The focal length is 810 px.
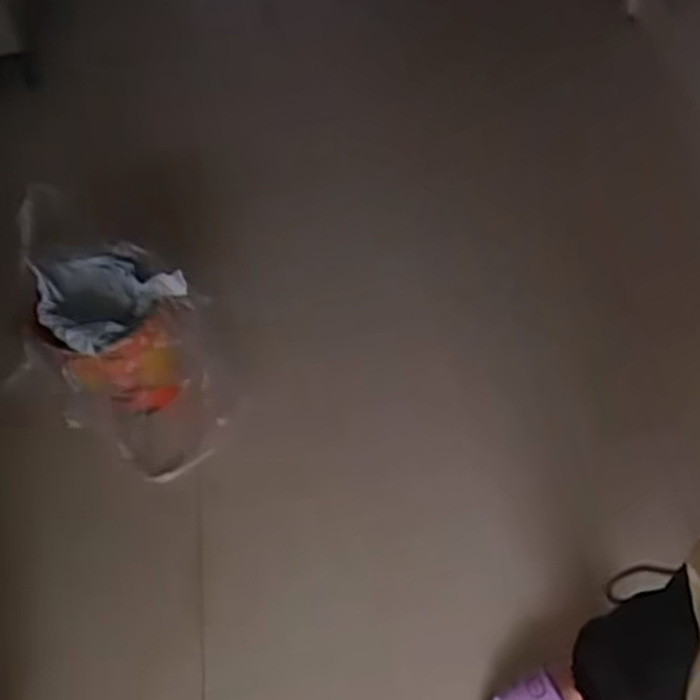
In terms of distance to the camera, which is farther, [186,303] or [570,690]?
[186,303]

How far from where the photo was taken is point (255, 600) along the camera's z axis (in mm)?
1364

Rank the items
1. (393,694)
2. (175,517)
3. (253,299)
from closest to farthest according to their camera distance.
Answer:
(393,694), (175,517), (253,299)

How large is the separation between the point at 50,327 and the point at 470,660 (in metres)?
0.87

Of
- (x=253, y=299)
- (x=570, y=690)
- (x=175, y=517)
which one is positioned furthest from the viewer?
(x=253, y=299)

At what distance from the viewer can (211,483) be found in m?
1.43

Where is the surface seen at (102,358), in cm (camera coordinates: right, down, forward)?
(-40.5, 1.4, 131.9)

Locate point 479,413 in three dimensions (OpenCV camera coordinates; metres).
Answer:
(0.319, 0.156, 2.001)

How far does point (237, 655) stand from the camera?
1286 millimetres

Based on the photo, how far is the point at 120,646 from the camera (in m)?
1.25

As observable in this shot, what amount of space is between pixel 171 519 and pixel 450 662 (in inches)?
20.64

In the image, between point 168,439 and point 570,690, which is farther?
point 168,439

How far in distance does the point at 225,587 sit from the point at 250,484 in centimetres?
19.2

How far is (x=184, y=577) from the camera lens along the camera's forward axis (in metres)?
1.34

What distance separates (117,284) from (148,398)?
0.21 m

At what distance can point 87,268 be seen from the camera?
142.1cm

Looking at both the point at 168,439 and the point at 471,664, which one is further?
the point at 168,439

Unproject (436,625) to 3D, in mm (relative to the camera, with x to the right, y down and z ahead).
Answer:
(141, 449, 1316)

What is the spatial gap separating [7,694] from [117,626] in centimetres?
33.4

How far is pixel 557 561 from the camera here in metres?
1.87

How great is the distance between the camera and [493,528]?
1.85 meters

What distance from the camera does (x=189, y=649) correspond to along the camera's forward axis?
4.160ft

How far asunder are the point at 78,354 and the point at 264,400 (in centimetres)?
37.1
